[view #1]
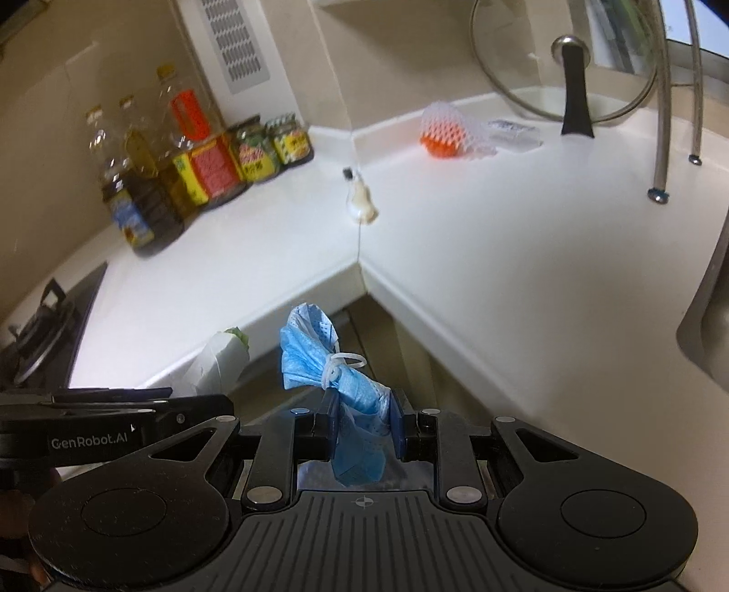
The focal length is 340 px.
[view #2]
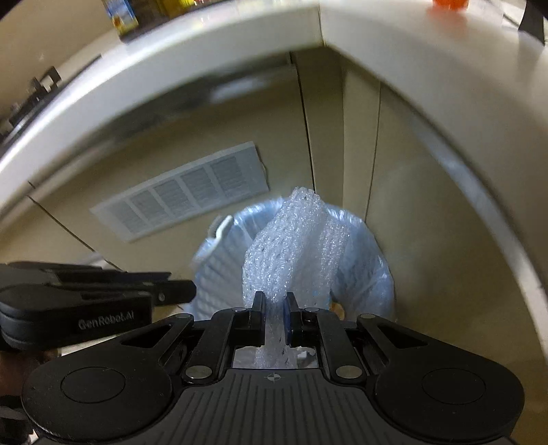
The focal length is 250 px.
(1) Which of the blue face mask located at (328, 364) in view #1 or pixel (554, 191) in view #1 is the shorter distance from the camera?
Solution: The blue face mask located at (328, 364) in view #1.
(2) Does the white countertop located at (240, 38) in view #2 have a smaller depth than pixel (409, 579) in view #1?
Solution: No.
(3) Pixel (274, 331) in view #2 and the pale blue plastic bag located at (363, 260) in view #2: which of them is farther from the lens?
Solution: The pale blue plastic bag located at (363, 260) in view #2.
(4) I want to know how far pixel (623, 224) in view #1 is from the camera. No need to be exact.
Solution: 25 centimeters.
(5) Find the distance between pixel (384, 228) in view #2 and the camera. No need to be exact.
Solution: 25 centimeters.
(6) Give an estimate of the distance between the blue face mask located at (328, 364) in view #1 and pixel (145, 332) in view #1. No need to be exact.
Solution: 29 centimeters.
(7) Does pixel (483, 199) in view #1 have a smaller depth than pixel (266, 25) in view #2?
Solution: No.
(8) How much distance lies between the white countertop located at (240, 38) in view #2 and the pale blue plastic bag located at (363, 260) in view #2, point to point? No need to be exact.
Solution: 27 centimeters.
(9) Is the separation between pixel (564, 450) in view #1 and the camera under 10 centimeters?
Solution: Yes.
